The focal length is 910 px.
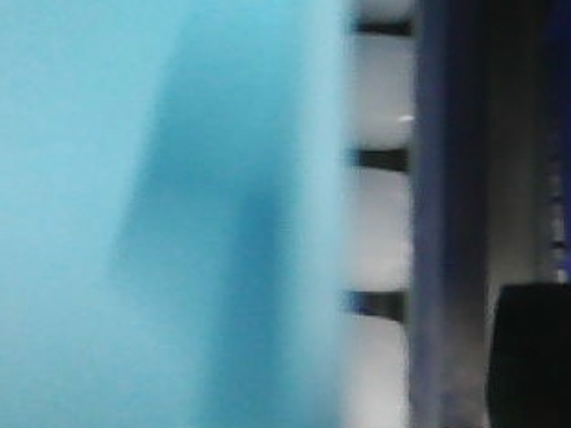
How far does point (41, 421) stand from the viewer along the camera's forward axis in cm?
20.6

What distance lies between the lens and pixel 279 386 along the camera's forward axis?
0.215 metres

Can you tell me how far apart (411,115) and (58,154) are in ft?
0.283

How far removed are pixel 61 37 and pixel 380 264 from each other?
0.091 m

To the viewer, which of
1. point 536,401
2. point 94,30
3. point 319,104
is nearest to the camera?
point 536,401

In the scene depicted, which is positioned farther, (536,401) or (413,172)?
(413,172)

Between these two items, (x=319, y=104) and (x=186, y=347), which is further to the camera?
(x=186, y=347)

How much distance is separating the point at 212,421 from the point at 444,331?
2.27 inches

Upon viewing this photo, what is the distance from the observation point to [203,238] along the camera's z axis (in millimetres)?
212

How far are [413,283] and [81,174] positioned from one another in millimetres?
81

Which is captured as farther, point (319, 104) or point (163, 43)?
point (163, 43)

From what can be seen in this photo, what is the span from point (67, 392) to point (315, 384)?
8.4cm

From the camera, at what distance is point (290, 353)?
215 millimetres

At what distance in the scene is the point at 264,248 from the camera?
0.710 feet

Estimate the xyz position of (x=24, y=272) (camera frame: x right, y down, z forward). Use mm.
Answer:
(-59, 13, 204)

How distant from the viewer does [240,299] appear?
0.214m

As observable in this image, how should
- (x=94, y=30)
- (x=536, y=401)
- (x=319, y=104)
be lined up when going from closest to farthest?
(x=536, y=401) < (x=319, y=104) < (x=94, y=30)

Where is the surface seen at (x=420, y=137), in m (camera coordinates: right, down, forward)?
(0.033, -0.019, 0.227)

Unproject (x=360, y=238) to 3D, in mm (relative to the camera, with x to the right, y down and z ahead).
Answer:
(17, 6, 218)

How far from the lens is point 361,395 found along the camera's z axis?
0.213m

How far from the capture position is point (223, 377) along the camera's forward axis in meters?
0.212

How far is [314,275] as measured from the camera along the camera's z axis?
0.142 m
